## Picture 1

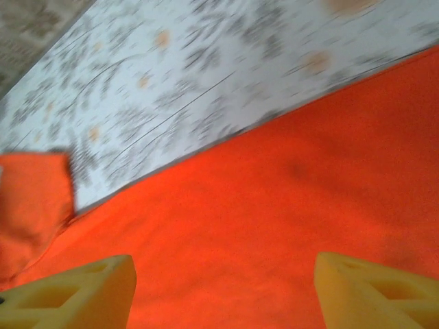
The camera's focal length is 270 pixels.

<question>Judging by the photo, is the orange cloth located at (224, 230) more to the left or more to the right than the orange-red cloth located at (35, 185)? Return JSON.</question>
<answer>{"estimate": "right"}</answer>
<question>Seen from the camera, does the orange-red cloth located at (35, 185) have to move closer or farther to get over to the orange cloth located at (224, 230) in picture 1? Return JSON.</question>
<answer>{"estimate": "closer"}</answer>
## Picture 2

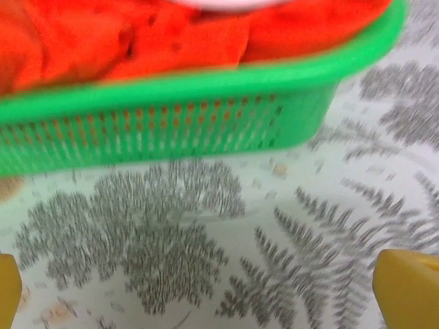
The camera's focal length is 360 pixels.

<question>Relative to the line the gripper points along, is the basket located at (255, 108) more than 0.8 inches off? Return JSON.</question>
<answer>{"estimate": true}</answer>
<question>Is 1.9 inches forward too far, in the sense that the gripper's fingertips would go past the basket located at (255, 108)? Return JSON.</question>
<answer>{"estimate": false}</answer>
